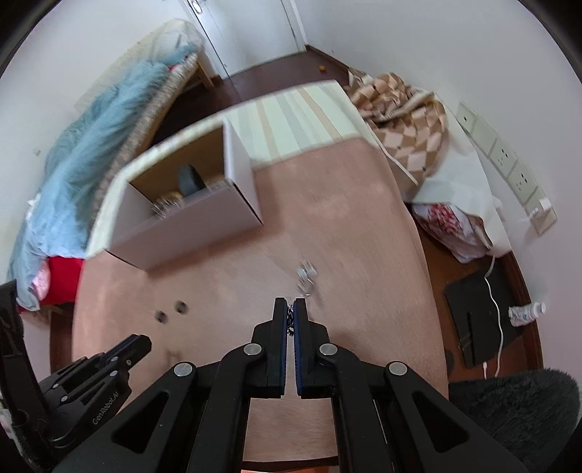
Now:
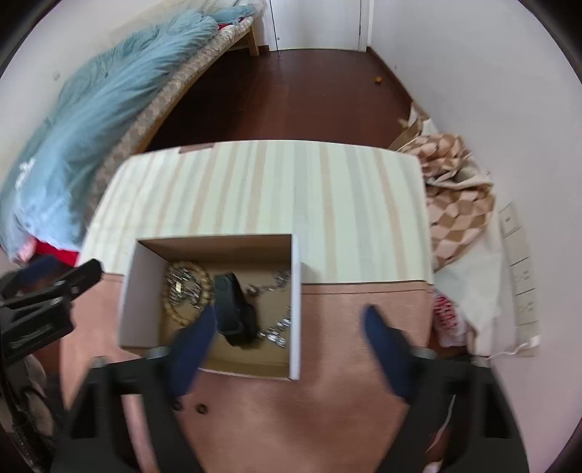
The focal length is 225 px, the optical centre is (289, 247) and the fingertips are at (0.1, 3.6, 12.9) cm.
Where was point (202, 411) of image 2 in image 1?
[183, 310]
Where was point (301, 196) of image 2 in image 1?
[244, 128]
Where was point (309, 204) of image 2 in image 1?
[251, 129]
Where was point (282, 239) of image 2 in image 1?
[218, 134]
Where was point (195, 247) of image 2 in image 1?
[167, 174]
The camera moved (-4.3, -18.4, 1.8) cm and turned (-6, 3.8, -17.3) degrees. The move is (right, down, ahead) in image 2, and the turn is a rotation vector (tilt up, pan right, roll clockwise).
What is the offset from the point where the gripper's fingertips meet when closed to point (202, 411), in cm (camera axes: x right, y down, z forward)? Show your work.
Match in image 1: (183, 310)
Lens distortion: too large to triangulate
Depth by eye ~ 19.4 cm
Right of the camera ~ -10.0 cm
Down from the camera ~ 18.9 cm
From the fingertips = (right, down, depth) - fingertips = (-10.0, 18.9, 19.4) - (0.1, 3.6, 12.9) = (-10.1, 15.3, 6.5) cm
If I closed now, would that point be between the fingertips? no
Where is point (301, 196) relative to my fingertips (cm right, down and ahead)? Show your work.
Match in image 1: (244, 128)
Lens distortion: too large to triangulate
Depth by eye ~ 29.1 cm
Right of the camera ~ 1.6 cm
Down from the camera ~ -6.8 cm
From the fingertips = (right, down, depth) - fingertips = (1.6, -6.8, 29.1) - (0.1, 3.6, 12.9) = (1.5, -10.4, 16.2) cm
If I closed now, would that point be between the fingertips? no
